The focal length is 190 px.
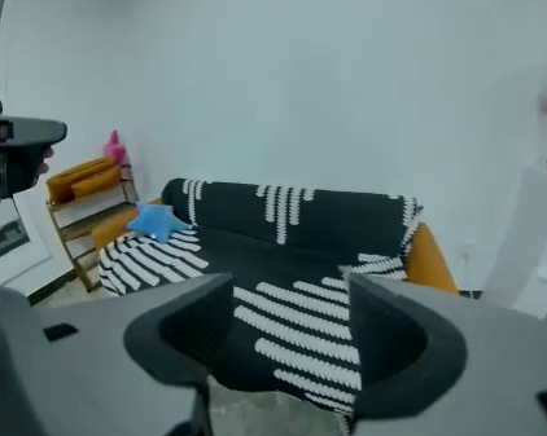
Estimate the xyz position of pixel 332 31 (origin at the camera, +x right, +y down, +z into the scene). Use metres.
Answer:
(0.234, -0.751, 0.553)

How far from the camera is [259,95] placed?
82.1cm

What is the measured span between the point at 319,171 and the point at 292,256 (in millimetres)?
417

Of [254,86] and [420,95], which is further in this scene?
[254,86]

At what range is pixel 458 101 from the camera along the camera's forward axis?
0.481m

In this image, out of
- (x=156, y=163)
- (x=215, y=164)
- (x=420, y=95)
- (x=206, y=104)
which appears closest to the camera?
(x=420, y=95)

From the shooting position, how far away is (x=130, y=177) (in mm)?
1388

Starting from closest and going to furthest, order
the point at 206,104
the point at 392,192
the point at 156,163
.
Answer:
the point at 392,192 → the point at 206,104 → the point at 156,163

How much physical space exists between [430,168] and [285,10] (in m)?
0.953

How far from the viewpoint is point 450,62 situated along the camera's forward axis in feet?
1.386

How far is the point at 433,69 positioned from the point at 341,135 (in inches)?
18.58

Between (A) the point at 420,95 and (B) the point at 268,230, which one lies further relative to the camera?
(B) the point at 268,230

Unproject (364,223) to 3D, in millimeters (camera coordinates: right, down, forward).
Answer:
(394, 31, 803)

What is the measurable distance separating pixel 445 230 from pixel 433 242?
0.697ft

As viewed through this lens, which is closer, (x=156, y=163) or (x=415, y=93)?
(x=415, y=93)

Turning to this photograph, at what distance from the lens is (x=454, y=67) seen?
0.425m

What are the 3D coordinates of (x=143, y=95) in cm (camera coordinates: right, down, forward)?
(-102.4, -89.1, 116.6)

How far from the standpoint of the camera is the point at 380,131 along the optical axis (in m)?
0.679

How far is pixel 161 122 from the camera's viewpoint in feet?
3.910

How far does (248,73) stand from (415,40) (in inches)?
29.98

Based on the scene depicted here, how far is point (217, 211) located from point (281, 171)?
467 mm

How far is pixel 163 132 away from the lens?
4.008 ft

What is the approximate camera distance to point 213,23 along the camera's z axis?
719 millimetres
